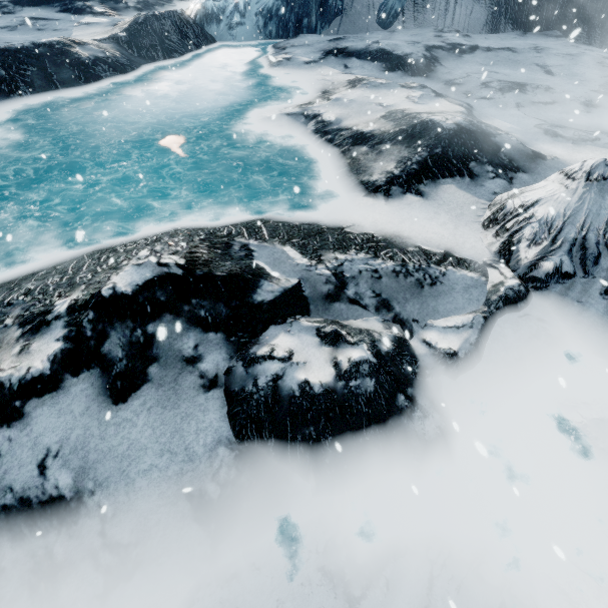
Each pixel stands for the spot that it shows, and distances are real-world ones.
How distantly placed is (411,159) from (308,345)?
17.4 feet

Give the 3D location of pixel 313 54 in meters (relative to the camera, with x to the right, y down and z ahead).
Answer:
(0.40, -10.62, 13.67)

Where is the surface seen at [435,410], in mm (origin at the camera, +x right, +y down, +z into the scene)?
(1469, 1188, 3558)

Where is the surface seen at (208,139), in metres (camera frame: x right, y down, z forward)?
(-2.55, -4.41, 8.66)

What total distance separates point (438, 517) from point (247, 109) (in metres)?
11.2

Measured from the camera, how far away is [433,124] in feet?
23.7

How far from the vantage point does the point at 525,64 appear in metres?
13.3

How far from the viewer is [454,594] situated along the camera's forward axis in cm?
260

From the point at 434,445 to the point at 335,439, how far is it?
3.50 feet

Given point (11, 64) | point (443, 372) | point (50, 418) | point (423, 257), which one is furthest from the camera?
point (11, 64)

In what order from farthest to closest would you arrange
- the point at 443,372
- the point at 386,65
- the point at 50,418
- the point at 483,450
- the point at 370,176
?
the point at 386,65
the point at 370,176
the point at 443,372
the point at 483,450
the point at 50,418

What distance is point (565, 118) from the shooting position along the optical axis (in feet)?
31.5

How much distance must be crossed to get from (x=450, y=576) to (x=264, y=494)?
1.73 m

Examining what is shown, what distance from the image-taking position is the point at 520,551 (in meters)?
2.88

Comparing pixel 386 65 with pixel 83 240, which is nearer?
pixel 83 240

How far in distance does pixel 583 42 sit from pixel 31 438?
1035 inches

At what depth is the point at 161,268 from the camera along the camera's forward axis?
12.2 feet

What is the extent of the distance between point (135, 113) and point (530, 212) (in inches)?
438

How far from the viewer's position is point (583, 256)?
183 inches

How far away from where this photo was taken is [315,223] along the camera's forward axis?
572 cm

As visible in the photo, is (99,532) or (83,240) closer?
(99,532)

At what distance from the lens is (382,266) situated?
4.67 m

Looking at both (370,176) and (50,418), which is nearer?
(50,418)
